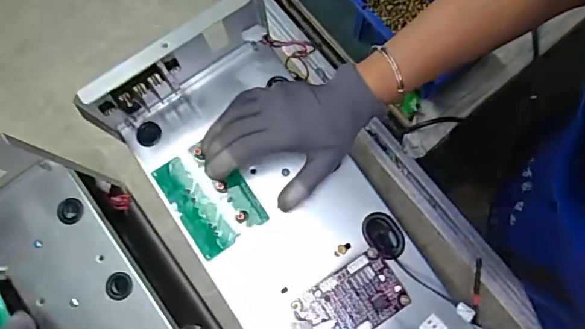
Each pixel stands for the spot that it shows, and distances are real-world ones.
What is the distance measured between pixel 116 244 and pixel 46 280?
0.253ft

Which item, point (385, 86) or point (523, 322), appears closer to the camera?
point (385, 86)

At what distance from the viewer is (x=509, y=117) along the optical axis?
86.2cm

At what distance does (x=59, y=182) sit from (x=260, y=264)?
218mm

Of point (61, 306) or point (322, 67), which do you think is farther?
point (322, 67)

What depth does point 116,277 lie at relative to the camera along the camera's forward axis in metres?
0.448

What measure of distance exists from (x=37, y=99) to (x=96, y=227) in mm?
325

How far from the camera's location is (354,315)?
1.358 feet

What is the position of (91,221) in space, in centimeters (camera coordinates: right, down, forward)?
(-19.7, 5.6, 45.9)

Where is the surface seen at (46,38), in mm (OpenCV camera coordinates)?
(-374, -191, 707)

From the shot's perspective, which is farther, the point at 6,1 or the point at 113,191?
the point at 6,1

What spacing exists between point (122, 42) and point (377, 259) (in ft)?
1.643

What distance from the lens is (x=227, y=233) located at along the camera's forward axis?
1.480 feet

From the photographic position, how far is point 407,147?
0.632 metres

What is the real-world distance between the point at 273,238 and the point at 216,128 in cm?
12.0

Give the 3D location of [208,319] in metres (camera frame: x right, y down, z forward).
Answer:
(-0.103, 0.191, 0.573)

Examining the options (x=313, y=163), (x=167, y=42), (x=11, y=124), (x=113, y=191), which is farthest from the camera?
(x=11, y=124)

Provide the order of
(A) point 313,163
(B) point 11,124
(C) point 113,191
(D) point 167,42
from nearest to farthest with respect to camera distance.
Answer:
(D) point 167,42, (A) point 313,163, (C) point 113,191, (B) point 11,124

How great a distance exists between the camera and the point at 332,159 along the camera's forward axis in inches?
16.92

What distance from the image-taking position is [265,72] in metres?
0.515

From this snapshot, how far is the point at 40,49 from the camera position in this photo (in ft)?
2.303

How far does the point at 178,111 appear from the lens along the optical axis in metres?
0.506

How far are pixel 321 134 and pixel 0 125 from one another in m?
0.503
